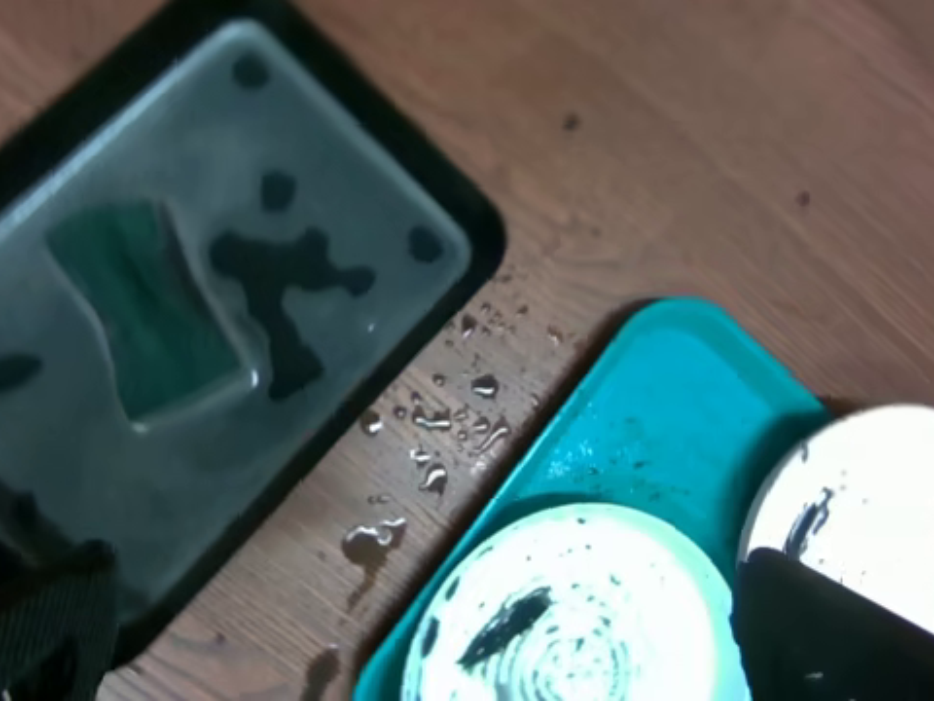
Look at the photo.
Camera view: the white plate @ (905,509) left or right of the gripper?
Right, that's it.
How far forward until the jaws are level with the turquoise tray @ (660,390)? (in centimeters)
23.8 cm more.
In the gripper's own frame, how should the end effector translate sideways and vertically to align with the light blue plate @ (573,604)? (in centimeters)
To line the gripper up with the light blue plate @ (573,604) in its own frame, it should move 7.7 cm to the right and 19.4 cm down.
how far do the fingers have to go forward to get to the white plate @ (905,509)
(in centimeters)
Still 21.8 cm.
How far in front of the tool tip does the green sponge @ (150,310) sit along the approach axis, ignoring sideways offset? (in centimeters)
Approx. 20.4 cm.
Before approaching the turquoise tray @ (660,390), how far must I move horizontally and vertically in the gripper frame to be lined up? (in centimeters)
In the end effector's frame, pointing the fingers straight at the turquoise tray @ (660,390) calls for a shift of 13.1 cm to the right and 10.3 cm down.
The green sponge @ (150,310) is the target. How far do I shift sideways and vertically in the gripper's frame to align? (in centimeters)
In gripper coordinates, pointing the fingers straight at the green sponge @ (150,310) calls for a shift of 13.0 cm to the left and 4.1 cm down.
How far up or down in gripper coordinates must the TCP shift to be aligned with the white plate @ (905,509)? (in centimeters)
In the gripper's own frame, the vertical correction needed to align with the white plate @ (905,509) is 17.1 cm down.
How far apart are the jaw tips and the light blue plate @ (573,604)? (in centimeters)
About 26.9 cm.
